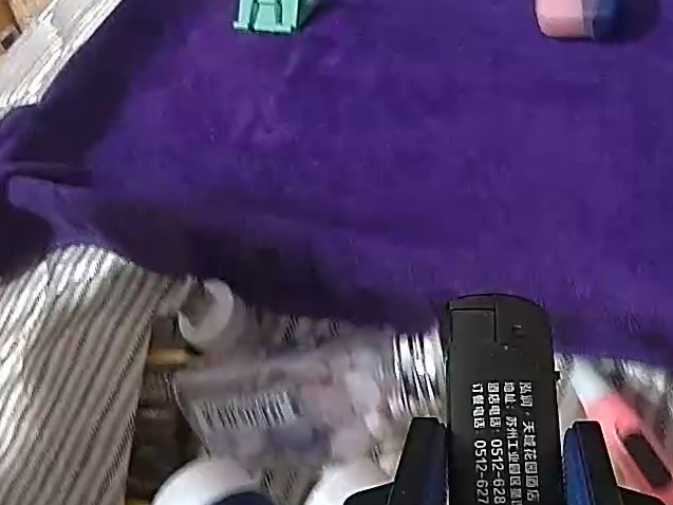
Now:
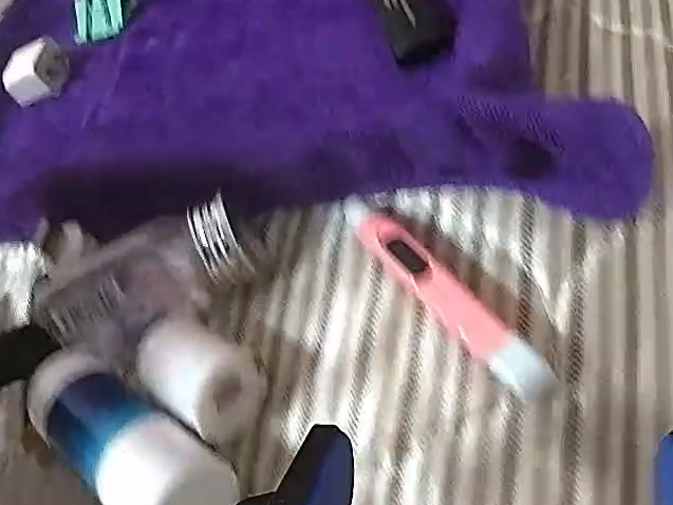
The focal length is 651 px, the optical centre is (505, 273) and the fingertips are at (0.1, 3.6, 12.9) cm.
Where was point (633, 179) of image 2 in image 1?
out of view
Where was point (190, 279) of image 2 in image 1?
[372, 405]
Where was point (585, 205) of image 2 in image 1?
out of view
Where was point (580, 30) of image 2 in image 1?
out of view
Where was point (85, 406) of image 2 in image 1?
out of view
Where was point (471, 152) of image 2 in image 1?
out of view
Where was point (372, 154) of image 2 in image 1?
[629, 329]
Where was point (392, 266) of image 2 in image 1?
[633, 469]
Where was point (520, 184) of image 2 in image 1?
out of view
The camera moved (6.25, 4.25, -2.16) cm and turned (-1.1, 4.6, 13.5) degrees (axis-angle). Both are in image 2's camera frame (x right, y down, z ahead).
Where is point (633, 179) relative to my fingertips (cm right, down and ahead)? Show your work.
Match in image 1: out of view, so can't triangulate
Depth ≈ 18.1 cm
Right of the camera = (x − centre x) × depth ÷ focal length = (633 − 505) × 18.1 ÷ 651 = 3.6 cm
Down from the camera = (y − centre y) × depth ÷ focal length = (179 − 273) × 18.1 ÷ 651 = -2.6 cm
From the fingertips = (right, down, depth) − fingertips = (3.6, -2.6, 18.1) − (0.1, 3.6, 12.9) = (3.5, -6.2, 5.2) cm
Between the fingers? no
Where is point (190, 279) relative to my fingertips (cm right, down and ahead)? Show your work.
Match in image 1: (372, 405)
Lens distortion: too large to triangulate
Depth ≈ 19.2 cm
Right of the camera ≈ -10.1 cm
Down from the camera ≈ 0.2 cm
From the fingertips = (right, down, depth) − fingertips = (-10.1, 0.2, 19.2) − (0.1, 3.6, 12.9) = (-10.2, -3.4, 6.3) cm
Between the fingers? no
